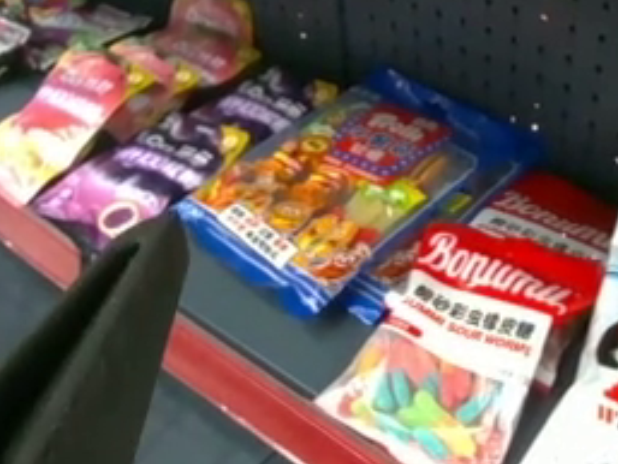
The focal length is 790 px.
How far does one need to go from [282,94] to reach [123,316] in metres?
0.66

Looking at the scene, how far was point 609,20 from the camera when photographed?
0.53m

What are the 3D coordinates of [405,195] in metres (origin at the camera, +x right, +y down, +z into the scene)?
(0.073, -0.027, 0.585)

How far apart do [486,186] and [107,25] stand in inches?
19.87

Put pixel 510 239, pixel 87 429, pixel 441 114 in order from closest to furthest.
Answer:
pixel 87 429
pixel 510 239
pixel 441 114

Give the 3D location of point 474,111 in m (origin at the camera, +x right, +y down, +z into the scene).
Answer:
(0.133, -0.096, 0.622)

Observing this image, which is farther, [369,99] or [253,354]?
[369,99]

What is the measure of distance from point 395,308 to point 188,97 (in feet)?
1.18

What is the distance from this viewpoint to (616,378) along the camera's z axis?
16.70 inches

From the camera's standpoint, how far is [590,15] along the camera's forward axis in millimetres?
535

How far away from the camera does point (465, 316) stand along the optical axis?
0.48m

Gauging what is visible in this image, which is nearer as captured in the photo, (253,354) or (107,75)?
(253,354)

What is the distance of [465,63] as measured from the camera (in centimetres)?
64.6

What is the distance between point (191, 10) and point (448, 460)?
60.4 cm

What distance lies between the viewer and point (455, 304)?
0.49 meters

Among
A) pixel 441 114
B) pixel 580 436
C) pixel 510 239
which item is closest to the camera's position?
pixel 580 436

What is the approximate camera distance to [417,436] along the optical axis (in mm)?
449

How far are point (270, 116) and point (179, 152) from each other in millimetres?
85

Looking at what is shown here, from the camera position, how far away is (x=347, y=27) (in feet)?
2.38

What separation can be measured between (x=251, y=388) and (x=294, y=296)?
66mm

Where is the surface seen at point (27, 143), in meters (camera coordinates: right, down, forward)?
(-0.238, -0.076, 0.727)

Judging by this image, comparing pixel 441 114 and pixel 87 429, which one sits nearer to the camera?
pixel 87 429

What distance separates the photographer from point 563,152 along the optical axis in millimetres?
621
